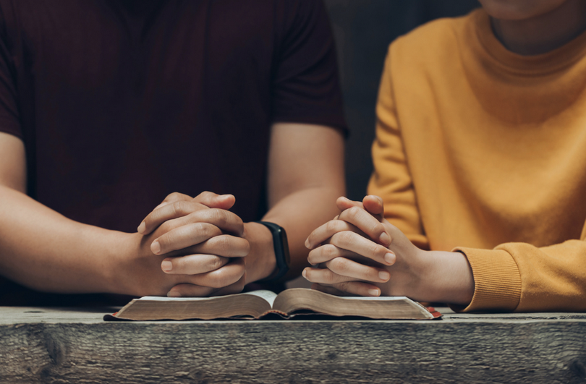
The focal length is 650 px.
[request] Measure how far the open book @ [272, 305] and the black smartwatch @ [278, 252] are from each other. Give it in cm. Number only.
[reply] 16.2
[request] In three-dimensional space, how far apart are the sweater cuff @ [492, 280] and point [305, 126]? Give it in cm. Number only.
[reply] 34.1
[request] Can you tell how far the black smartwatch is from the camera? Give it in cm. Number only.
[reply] 71.5
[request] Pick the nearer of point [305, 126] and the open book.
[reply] open book
